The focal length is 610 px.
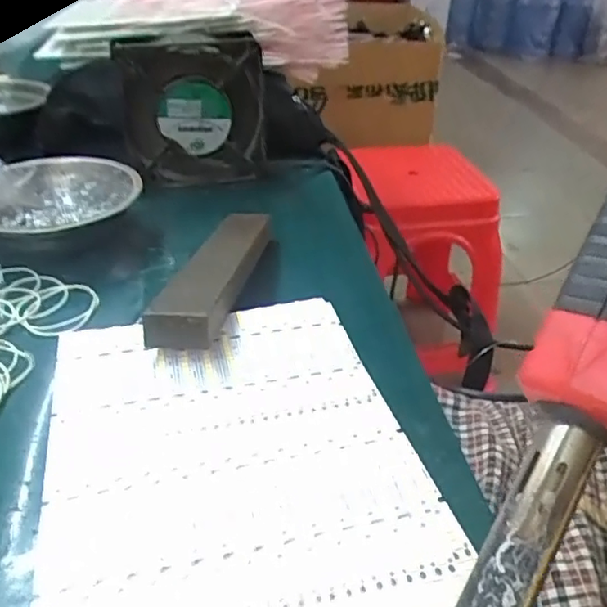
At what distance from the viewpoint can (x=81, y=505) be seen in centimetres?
23.2

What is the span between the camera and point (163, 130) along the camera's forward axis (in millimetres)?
502

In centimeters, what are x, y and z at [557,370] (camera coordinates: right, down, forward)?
(6.0, 1.6, 14.5)

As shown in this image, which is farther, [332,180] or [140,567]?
[332,180]

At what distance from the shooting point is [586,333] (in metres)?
0.144

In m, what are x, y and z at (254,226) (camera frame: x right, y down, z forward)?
(-0.035, -0.054, 0.428)

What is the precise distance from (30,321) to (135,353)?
10.7 centimetres

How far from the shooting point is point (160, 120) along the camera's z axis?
49.5cm

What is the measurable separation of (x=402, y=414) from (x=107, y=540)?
0.158 metres

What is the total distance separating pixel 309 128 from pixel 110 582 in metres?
0.474

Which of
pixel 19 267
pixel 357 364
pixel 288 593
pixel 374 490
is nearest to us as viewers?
pixel 288 593

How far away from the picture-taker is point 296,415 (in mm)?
273

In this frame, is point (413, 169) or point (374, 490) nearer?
point (374, 490)

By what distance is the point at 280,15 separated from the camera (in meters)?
0.774

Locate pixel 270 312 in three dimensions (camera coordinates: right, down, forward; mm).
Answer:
(-18, 5, 335)

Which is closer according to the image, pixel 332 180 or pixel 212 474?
pixel 212 474

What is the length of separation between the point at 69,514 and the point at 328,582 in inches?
3.88

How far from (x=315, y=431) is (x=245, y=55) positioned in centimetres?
33.5

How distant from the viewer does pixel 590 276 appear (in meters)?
0.150

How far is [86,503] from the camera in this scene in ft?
0.763

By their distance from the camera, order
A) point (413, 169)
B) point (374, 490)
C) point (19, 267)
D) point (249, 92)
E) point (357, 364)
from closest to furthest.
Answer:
point (374, 490)
point (357, 364)
point (19, 267)
point (249, 92)
point (413, 169)

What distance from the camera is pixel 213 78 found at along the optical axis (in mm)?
512

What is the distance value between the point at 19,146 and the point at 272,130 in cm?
26.8
